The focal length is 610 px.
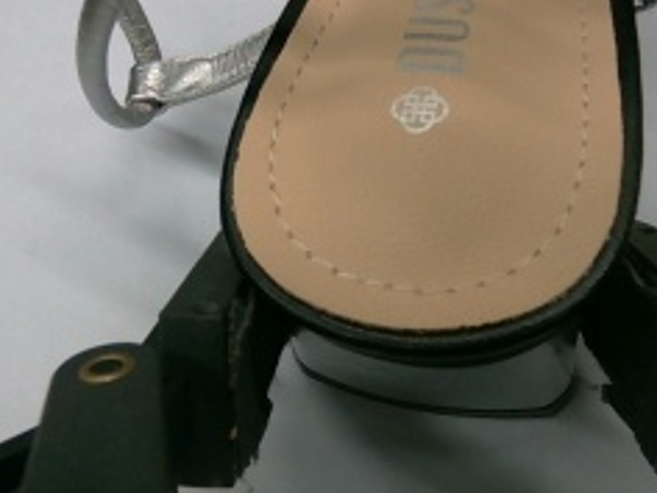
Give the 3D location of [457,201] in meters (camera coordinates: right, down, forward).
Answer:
(0.015, -0.005, 0.068)

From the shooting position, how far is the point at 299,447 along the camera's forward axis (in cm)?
11.2

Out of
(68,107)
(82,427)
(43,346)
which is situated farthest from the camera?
(68,107)

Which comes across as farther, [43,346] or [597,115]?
[43,346]

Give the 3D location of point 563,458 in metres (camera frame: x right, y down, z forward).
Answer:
(0.041, 0.037, 0.104)

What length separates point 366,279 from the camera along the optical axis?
6.6 cm

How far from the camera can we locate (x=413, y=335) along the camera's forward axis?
6.2 cm

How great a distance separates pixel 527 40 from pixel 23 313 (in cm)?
11.2

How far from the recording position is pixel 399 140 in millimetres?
73

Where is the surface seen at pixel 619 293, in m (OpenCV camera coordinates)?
(0.038, 0.006, 0.077)

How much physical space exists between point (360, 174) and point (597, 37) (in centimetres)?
3.6

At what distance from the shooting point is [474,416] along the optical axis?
10.9 cm

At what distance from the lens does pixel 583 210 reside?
0.210 ft

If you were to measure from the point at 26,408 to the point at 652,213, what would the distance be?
131 mm

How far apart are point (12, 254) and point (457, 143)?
0.355 ft

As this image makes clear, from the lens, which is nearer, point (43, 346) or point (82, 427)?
point (82, 427)

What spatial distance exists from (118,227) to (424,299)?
94mm

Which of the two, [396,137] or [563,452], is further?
[563,452]

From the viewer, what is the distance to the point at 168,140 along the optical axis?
0.146 meters

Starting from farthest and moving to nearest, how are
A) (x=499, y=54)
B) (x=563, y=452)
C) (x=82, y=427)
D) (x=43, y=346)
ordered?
(x=43, y=346), (x=563, y=452), (x=499, y=54), (x=82, y=427)

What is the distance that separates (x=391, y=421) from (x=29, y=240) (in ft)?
0.290

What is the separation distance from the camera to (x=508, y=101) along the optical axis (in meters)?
0.073

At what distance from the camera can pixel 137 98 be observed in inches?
5.11
